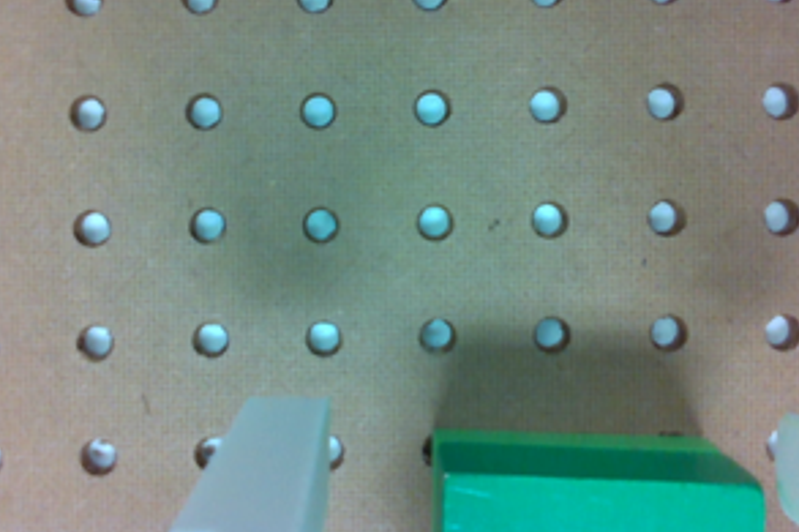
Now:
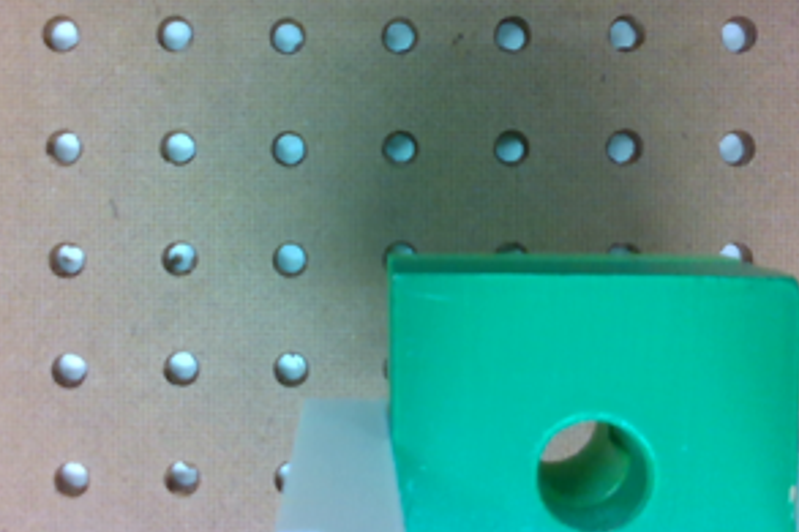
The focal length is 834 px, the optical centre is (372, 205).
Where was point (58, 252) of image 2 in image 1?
[90, 449]
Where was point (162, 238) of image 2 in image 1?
[194, 433]
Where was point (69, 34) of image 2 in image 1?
[100, 226]
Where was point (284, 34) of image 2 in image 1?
[318, 220]
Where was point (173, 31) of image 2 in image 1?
[205, 221]
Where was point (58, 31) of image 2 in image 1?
[89, 223]
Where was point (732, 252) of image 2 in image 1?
[780, 438]
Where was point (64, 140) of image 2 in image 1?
[94, 334]
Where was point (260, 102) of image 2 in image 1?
[294, 292]
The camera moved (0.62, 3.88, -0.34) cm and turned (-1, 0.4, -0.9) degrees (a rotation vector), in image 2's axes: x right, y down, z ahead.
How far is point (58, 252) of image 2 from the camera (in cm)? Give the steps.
Same point in image 1: (90, 449)
Lens distortion: small
Corrected for the turn = (90, 449) rotated by (1, -0.4, 0.9) degrees = (81, 429)
Disparity in y = 429 − 252 = 177 px
Pixels from centre = 429 − 205 = 224 px
Depth = (focal length × move down − pixels from centre × move ahead) / disparity = (834 × 3.88 − 224 × (-0.34)) / 177 = (3235.92 − (-76.16)) / 177 = 3312.08 / 177 = 18.7 cm
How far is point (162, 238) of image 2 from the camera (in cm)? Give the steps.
Same point in image 1: (194, 433)
Lens distortion: small
Corrected for the turn = (194, 433) rotated by (1, -0.4, 0.9) degrees = (185, 415)
Disparity in y = 415 − 238 = 177 px
Pixels from centre = 415 − 205 = 210 px
Depth = (focal length × move down − pixels from centre × move ahead) / disparity = (834 × 3.88 − 210 × (-0.34)) / 177 = (3235.92 − (-71.4)) / 177 = 3307.32 / 177 = 18.7 cm
